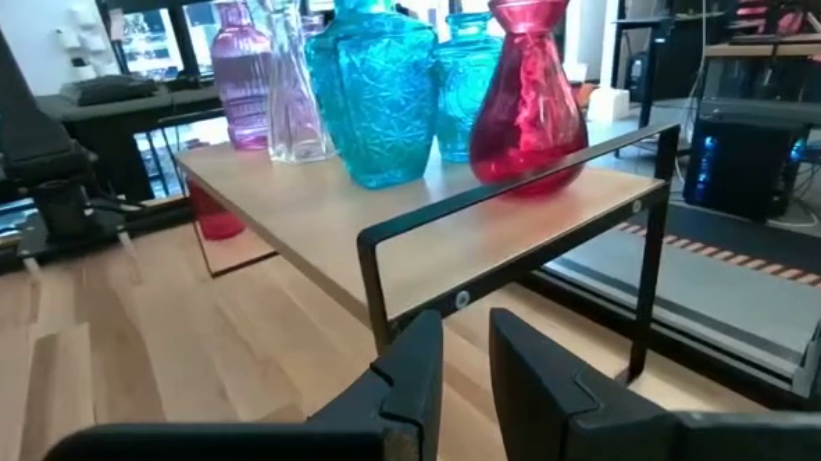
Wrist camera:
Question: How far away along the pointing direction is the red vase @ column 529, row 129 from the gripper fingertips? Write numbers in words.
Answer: one hundred fifty-three millimetres

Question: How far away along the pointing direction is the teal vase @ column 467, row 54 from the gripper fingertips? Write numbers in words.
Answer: two hundred twenty-five millimetres

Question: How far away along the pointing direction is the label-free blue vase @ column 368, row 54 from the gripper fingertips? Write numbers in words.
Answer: one hundred eighty millimetres

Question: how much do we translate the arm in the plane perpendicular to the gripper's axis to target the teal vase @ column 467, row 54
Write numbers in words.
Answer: right eighteen millimetres, then up seventy-two millimetres

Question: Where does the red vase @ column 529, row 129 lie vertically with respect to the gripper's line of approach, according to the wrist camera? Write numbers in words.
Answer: up thirty-two millimetres

